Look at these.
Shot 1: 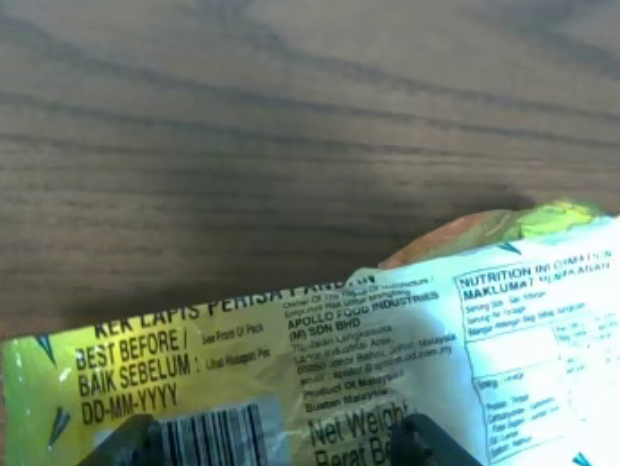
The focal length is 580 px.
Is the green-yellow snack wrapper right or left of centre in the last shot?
Right
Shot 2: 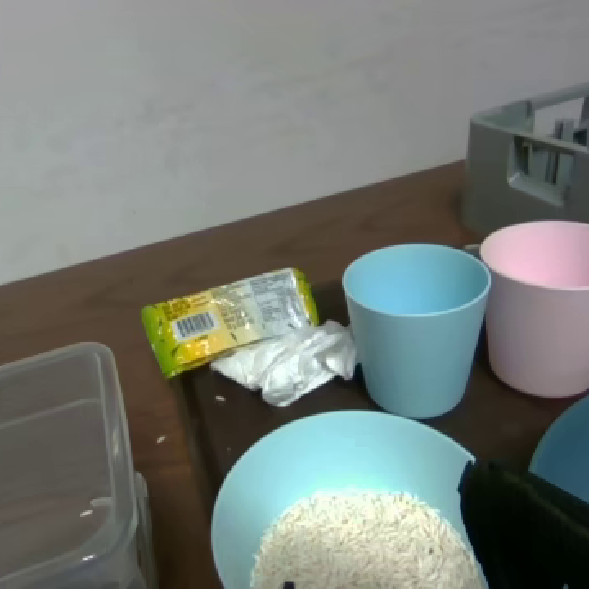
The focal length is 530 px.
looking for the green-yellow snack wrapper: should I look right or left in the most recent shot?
Left
